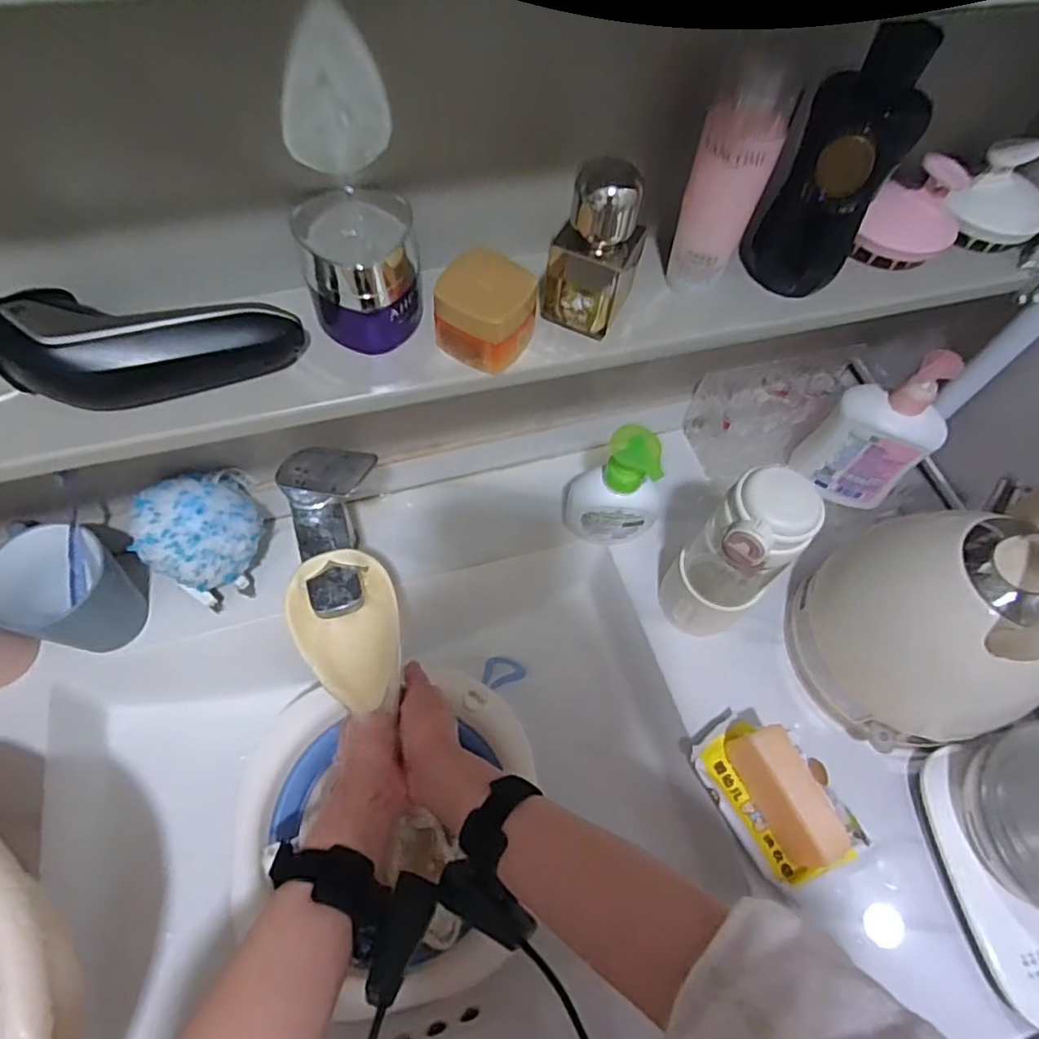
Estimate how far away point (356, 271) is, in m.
0.342
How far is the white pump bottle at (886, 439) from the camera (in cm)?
58.2
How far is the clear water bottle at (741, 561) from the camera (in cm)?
51.6
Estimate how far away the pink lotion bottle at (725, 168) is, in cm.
36.7
